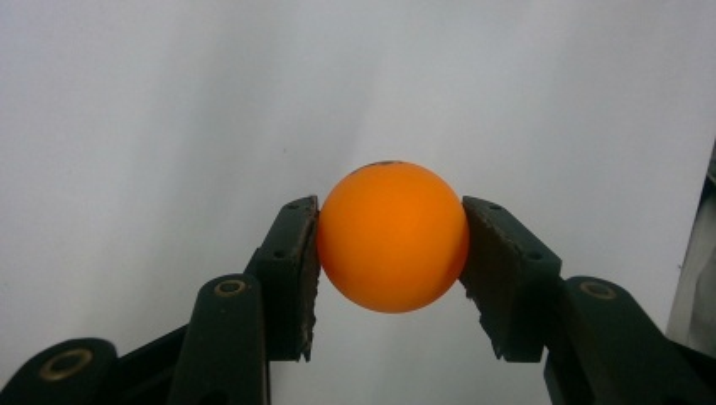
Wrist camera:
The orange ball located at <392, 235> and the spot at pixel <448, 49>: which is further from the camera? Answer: spot at pixel <448, 49>
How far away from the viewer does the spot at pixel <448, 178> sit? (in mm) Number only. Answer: 235
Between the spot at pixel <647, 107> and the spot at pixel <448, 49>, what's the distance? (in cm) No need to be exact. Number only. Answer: 13
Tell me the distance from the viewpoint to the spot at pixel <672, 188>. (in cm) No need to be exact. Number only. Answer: 23
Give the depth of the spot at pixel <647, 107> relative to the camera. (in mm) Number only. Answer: 231
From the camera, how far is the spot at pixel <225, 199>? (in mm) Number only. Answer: 240
